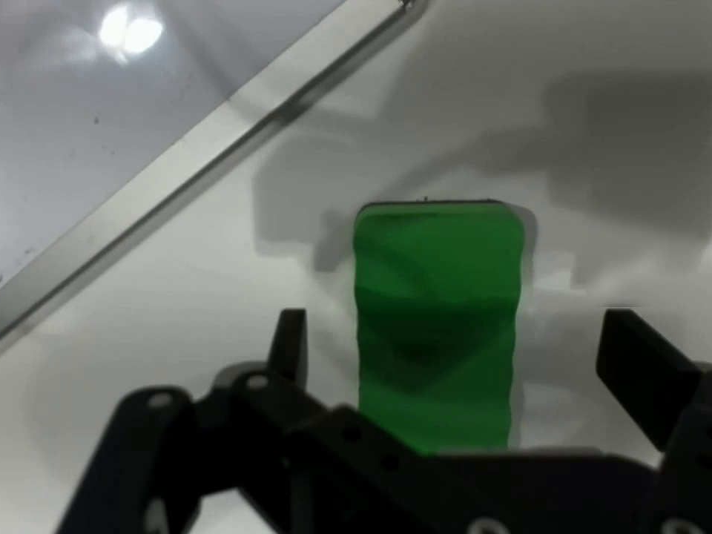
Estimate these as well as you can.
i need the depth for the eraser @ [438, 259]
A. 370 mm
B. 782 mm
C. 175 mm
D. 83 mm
C

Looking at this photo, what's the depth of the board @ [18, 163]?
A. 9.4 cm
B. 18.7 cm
B

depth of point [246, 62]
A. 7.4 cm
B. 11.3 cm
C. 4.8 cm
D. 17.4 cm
D

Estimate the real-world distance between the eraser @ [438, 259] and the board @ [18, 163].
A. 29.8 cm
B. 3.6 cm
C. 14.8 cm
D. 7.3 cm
C

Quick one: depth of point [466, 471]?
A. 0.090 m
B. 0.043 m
A

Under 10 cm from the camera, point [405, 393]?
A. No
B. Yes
A

